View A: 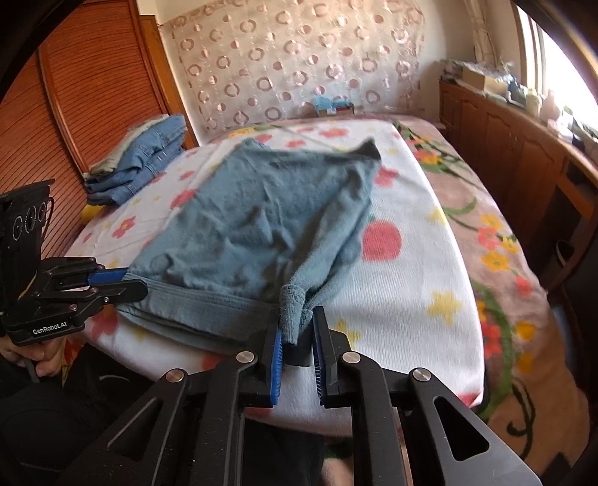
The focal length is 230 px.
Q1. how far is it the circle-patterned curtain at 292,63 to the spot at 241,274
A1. around 2147 mm

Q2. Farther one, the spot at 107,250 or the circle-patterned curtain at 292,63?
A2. the circle-patterned curtain at 292,63

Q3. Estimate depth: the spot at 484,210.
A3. around 540 mm

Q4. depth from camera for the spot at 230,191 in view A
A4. around 261 mm

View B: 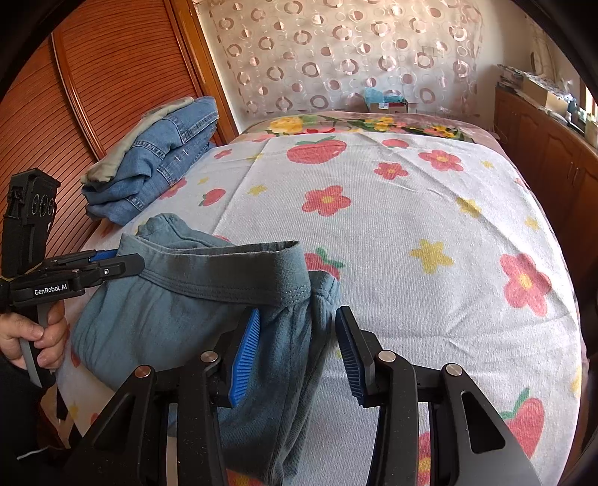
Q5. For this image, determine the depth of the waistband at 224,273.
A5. around 138 mm

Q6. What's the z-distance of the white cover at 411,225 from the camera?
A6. around 167 mm

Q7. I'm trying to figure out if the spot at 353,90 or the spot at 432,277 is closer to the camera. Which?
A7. the spot at 432,277

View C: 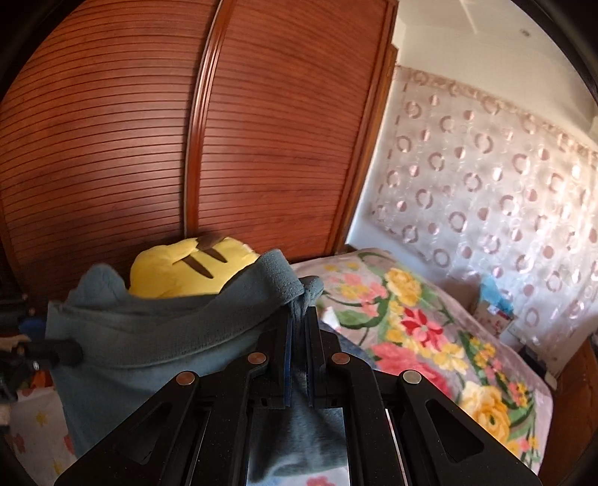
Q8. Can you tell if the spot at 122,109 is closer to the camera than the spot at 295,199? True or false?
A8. true

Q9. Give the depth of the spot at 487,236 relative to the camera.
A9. around 1229 mm

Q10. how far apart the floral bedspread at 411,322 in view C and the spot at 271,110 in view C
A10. around 866 mm

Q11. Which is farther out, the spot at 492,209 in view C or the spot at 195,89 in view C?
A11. the spot at 492,209 in view C

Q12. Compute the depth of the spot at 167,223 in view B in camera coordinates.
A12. around 216 mm

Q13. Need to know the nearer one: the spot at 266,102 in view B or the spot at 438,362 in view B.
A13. the spot at 438,362 in view B

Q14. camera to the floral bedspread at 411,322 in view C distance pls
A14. around 725 mm

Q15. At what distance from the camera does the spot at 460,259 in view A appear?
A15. around 165 mm

